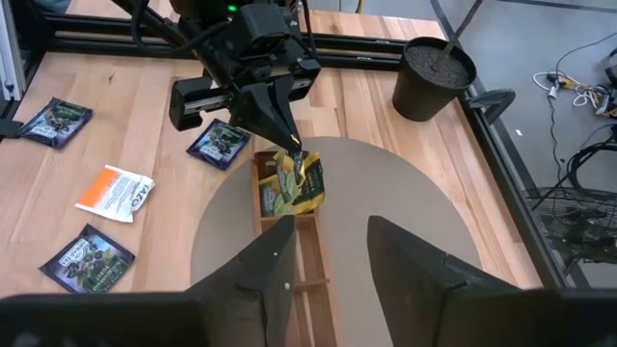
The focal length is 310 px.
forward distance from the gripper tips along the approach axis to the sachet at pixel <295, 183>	23.7 centimetres.
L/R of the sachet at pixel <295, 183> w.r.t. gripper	Left.
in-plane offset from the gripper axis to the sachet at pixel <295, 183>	Left by 2.3 centimetres and down by 7.9 centimetres.
